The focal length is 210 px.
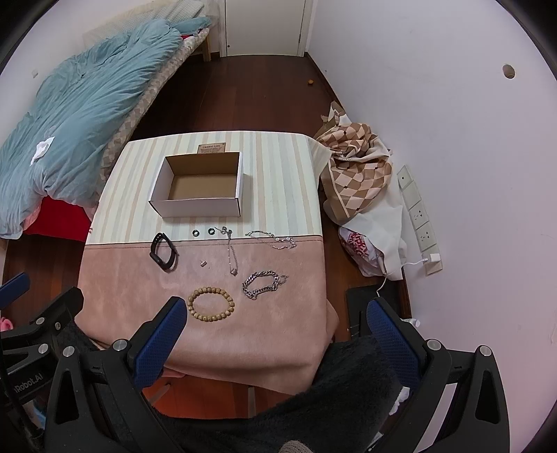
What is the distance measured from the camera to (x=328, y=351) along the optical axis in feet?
1.16

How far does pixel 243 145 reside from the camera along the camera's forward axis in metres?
0.52

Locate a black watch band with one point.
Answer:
(164,256)

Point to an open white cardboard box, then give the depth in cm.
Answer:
(198,209), 40.0 cm

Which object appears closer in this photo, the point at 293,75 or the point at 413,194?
the point at 413,194

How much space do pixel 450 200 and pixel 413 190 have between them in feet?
0.66

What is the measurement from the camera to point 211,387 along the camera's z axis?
63.5cm

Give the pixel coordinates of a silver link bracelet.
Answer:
[263,284]

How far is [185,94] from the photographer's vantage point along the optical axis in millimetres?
1329

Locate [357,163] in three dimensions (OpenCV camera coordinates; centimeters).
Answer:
(33.8, -30.7, 82.7)

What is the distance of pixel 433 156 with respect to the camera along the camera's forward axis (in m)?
0.56

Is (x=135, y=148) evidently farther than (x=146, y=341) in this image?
Yes

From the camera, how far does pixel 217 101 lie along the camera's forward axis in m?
1.29

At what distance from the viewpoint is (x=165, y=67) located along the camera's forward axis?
0.77m

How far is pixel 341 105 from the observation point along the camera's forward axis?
4.112 feet

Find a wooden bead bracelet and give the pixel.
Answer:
(211, 303)

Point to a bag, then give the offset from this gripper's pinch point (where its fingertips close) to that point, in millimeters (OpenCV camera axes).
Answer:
(362,247), offset (304, 2, 593)

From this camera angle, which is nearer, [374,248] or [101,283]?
[101,283]

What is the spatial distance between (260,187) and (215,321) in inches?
11.62

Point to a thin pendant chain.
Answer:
[232, 256]

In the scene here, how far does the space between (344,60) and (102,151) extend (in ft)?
4.86

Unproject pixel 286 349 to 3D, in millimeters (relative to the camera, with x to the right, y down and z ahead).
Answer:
(17, 197, 342)

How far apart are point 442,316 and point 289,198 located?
66.2 cm
